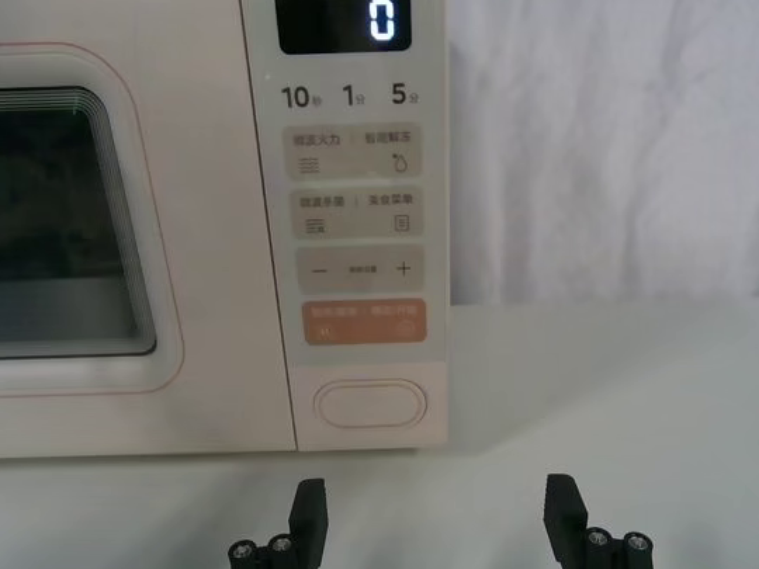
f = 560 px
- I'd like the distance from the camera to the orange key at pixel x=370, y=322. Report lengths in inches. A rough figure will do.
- Around 10 in.
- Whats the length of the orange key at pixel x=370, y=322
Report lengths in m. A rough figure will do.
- Around 0.06 m.
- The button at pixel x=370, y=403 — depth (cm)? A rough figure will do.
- Around 28 cm.
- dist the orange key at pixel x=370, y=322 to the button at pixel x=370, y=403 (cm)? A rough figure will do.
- Around 5 cm.
